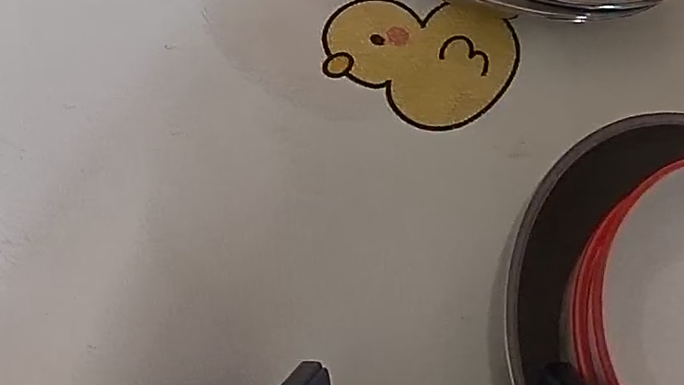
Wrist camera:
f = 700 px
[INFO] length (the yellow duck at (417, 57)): 3 in
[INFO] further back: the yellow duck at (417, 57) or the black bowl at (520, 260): the yellow duck
